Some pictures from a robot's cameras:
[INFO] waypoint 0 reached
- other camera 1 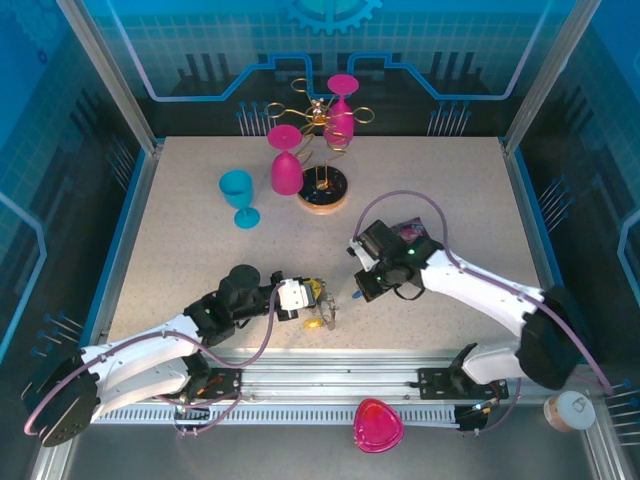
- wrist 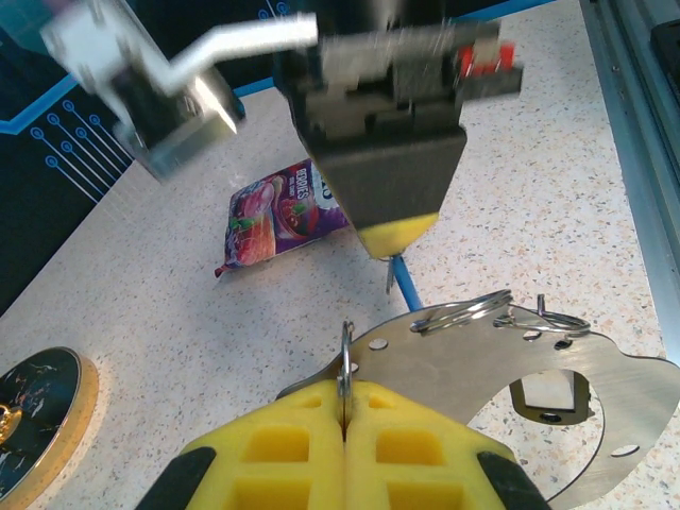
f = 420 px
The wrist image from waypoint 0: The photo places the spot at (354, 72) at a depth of 11.3 centimetres.
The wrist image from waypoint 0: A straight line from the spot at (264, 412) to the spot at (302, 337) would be 24.1 centimetres long.
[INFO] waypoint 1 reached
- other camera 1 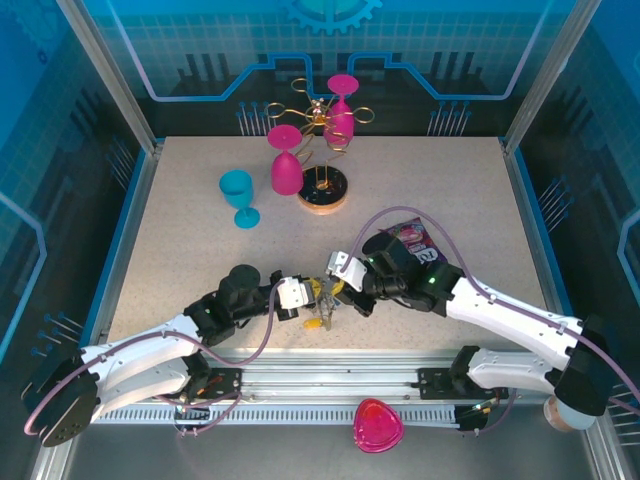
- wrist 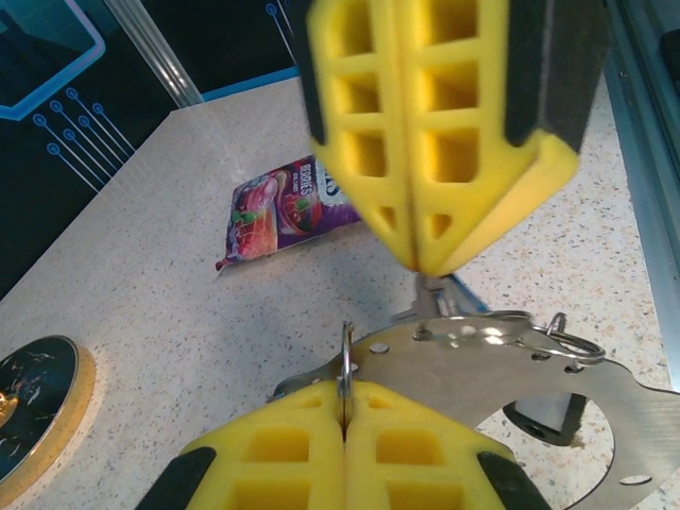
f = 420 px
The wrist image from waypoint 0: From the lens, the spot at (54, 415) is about 33.7 centimetres away.
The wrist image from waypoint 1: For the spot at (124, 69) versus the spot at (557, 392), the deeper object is the spot at (124, 69).
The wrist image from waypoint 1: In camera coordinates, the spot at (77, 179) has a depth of 64.8 centimetres.
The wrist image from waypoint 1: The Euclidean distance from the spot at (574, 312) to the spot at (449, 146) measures 20.8 centimetres.
